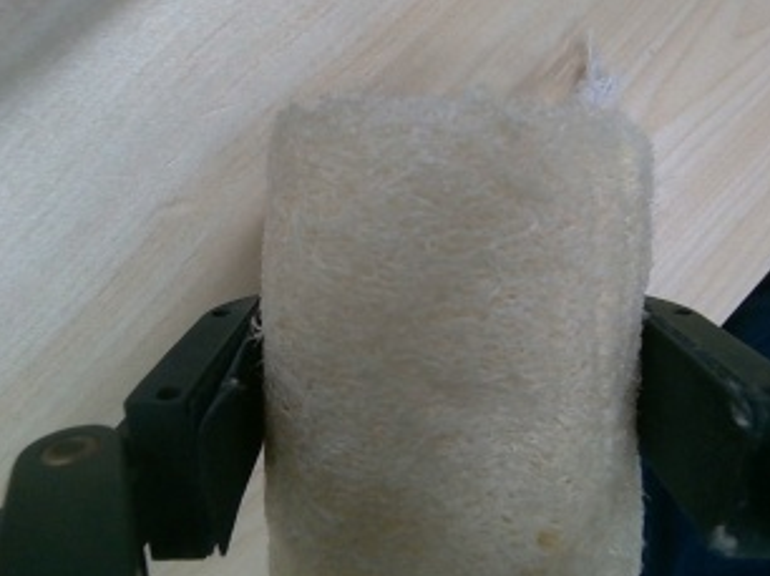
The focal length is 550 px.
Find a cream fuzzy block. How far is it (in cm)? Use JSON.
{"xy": [456, 240], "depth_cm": 7.1}
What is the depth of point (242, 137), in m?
0.12
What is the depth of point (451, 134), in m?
0.07
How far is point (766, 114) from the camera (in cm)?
16.9
